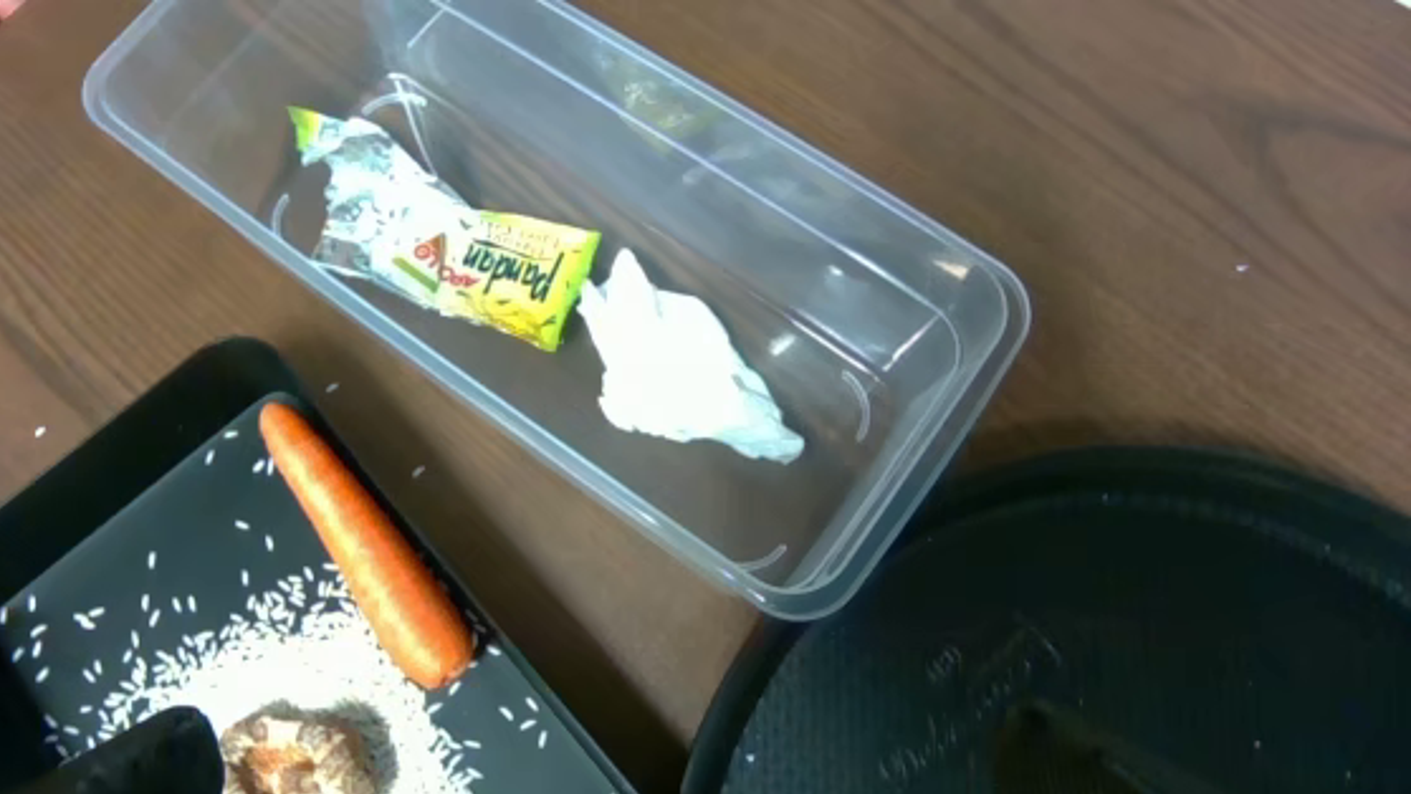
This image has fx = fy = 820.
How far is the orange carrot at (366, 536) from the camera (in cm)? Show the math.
Physical span ~ 2.5 cm
Edge pixels: (335, 558), (389, 522)
Span in the image = sqrt((389 - 335)**2 + (558 - 522)**2) = 65 px
Depth = focal length * physical span / span in the image = 820 * 2.5 / 65 = 31.5 cm
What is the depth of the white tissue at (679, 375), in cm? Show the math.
Physical span ~ 5.6 cm
Edge pixels: (615, 424), (728, 339)
Span in the image = sqrt((728 - 615)**2 + (424 - 339)**2) = 141 px
Depth = focal length * physical span / span in the image = 820 * 5.6 / 141 = 32.6 cm
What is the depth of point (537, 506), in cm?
33.9
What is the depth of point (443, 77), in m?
0.39
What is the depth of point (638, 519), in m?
0.30
